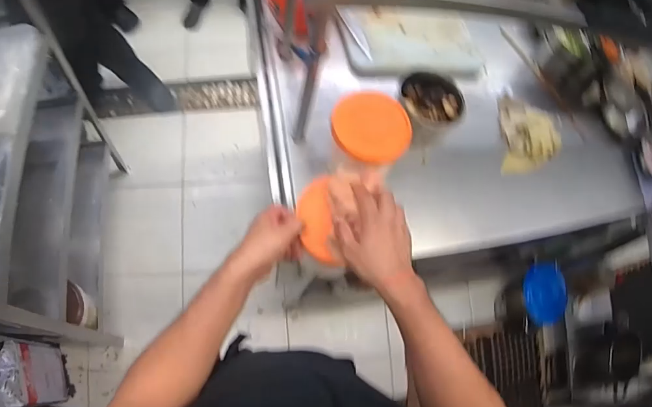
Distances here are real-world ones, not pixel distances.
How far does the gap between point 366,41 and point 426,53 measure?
154mm

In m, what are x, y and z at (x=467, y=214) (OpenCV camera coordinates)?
(0.323, 0.028, 0.869)

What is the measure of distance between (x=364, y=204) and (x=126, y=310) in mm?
1147

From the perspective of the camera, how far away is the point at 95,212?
128.4cm

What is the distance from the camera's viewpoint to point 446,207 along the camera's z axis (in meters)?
0.856

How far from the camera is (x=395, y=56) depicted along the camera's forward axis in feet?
3.017

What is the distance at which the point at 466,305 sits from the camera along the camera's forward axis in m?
1.670

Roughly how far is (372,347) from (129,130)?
1443 mm

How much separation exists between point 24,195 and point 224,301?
1.059 m

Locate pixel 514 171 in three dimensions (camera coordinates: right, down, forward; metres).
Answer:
(0.466, -0.070, 0.897)

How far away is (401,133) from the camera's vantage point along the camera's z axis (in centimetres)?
68.8

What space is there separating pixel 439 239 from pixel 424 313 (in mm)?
396

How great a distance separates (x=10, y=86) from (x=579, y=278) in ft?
7.356

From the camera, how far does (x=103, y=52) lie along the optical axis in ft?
5.671

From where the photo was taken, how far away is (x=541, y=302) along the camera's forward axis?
149.2 cm

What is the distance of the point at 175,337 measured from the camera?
441 mm

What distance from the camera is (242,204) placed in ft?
5.281

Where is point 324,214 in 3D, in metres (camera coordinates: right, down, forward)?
(-0.003, 0.016, 0.614)
